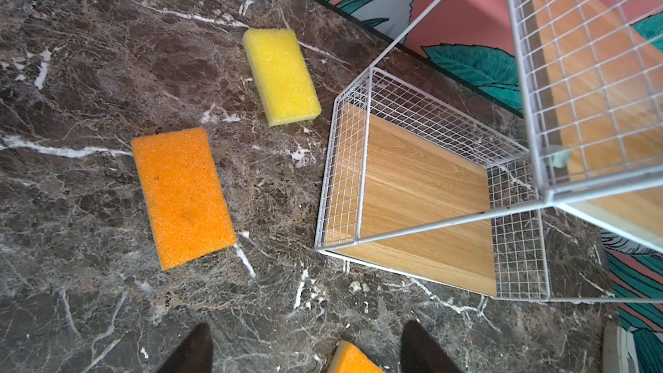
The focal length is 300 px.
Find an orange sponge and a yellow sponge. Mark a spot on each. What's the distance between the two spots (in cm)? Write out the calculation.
Orange sponge: pixel (186, 205), depth ≈ 28.2 cm
Yellow sponge: pixel (281, 76), depth ≈ 37.1 cm
Difference in the image plane ≈ 16.0 cm
Depth difference = 37.1 - 28.2 = 8.9 cm
Straight-line distance = sqrt(difference in the image plane^2 + depth difference^2) = sqrt(16.0^2 + 8.9^2) = 18.3 cm
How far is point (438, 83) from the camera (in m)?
0.541
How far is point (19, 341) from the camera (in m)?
0.224
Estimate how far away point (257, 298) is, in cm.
30.4
